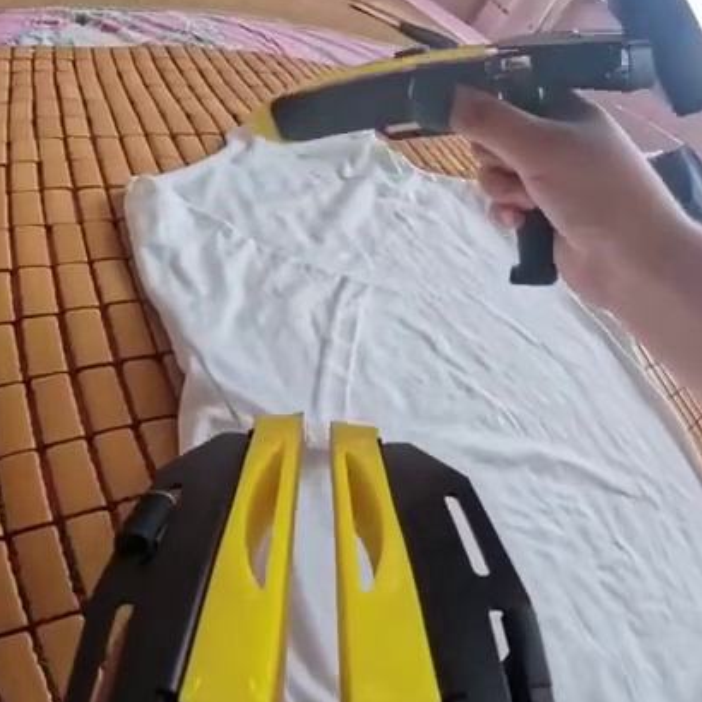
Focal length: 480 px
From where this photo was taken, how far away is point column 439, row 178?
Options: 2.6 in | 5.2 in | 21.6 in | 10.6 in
21.6 in

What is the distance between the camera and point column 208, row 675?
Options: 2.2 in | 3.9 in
2.2 in

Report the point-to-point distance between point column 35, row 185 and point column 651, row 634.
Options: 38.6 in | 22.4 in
22.4 in

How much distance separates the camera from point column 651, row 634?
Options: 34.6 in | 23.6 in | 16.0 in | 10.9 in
10.9 in

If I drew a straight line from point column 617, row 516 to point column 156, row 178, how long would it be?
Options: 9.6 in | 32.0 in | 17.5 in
17.5 in

